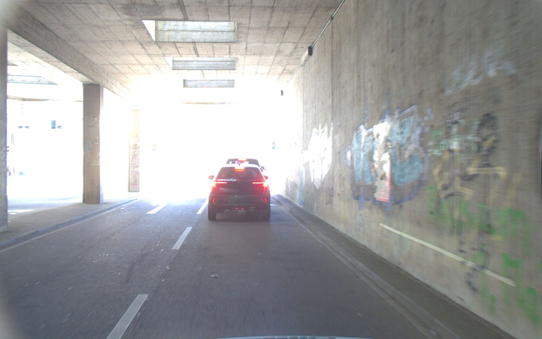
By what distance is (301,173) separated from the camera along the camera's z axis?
16.2m

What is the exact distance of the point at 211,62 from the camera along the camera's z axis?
17020mm

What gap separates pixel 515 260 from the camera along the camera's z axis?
13.0 feet

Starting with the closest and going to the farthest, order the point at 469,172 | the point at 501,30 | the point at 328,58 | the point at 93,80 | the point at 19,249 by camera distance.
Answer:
the point at 501,30, the point at 469,172, the point at 19,249, the point at 328,58, the point at 93,80

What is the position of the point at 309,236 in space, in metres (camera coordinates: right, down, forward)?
(0.75, 1.47, 10.13)

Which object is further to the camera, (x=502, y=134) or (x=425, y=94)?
(x=425, y=94)

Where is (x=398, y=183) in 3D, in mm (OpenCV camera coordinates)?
(1837, 240, 6794)

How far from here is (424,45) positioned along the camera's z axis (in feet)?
19.3

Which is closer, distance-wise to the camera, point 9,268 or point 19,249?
point 9,268

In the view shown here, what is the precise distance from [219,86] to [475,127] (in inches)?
672

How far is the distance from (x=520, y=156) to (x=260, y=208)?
30.1 feet

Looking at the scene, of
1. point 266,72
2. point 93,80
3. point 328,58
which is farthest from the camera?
point 266,72

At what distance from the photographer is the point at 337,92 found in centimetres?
1074

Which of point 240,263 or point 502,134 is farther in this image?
point 240,263

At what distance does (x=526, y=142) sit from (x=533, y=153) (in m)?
0.14

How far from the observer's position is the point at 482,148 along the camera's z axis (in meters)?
4.52

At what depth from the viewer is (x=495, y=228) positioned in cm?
429

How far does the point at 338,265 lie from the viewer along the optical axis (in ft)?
23.5

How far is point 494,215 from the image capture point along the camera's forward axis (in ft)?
14.1

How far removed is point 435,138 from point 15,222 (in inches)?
390

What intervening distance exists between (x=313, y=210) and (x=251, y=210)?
194 centimetres

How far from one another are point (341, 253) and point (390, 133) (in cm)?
233

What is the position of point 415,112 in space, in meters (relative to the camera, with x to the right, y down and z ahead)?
(1.87, -0.69, 6.09)
